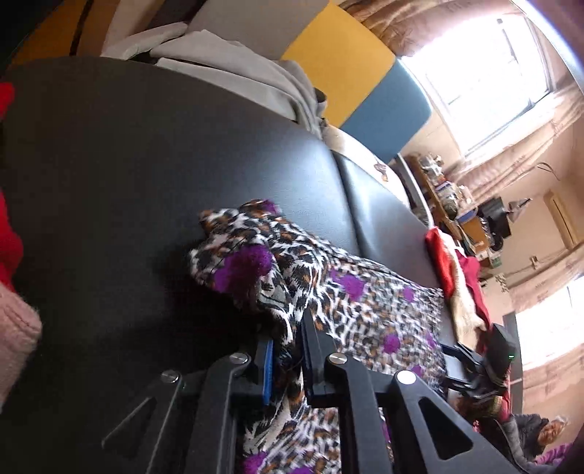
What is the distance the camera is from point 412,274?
39.0cm

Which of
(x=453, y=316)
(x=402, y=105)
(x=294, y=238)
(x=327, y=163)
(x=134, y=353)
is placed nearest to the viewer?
(x=134, y=353)

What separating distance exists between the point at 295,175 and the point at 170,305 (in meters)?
0.221

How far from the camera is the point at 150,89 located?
19.7 cm

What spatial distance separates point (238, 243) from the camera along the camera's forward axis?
0.131m

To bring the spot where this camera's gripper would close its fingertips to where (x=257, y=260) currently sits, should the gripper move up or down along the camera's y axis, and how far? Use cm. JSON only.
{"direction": "up", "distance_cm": 3.1}

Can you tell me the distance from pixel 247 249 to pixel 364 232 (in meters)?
0.249

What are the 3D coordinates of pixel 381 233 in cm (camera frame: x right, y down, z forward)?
(16.7, -3.5, 37.0)

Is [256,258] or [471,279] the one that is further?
[471,279]

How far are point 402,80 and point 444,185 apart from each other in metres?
0.868

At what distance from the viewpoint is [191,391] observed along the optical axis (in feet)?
0.203

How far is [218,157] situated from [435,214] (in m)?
1.447

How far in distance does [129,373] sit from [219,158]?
212mm

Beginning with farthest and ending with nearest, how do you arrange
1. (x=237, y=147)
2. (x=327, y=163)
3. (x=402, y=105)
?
(x=402, y=105), (x=327, y=163), (x=237, y=147)

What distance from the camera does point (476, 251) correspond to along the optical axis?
1791 mm

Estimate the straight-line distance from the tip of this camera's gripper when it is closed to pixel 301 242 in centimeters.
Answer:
5.1

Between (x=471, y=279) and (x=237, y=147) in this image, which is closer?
(x=237, y=147)

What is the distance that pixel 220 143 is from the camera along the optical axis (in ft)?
0.750

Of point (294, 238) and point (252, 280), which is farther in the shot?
point (294, 238)

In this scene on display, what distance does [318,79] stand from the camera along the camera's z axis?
0.667 metres

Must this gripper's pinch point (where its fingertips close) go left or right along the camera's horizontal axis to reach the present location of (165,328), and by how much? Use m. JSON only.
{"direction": "left", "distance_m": 0.078}

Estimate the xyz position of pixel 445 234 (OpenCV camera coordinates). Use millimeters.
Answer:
(562, -66, 652)

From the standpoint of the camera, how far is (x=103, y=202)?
12.6 cm

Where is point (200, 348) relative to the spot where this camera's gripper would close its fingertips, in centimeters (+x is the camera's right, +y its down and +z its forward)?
(-5.7, 2.8, 0.1)

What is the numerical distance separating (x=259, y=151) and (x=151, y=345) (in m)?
0.244

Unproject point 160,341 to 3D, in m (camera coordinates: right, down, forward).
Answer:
(-0.080, 0.056, 0.118)

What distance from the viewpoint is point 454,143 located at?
3.973 ft
